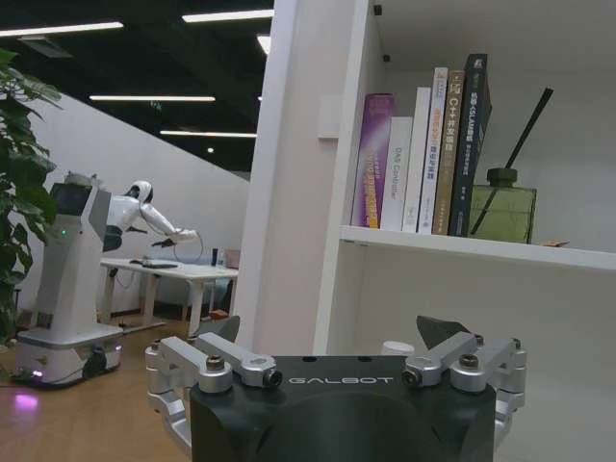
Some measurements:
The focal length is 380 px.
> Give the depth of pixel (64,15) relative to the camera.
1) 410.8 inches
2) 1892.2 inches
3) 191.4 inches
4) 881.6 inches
3
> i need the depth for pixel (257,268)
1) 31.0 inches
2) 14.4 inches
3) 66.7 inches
1
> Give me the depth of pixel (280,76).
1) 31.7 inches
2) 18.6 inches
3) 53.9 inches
1
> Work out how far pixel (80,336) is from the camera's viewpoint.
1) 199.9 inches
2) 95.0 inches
2
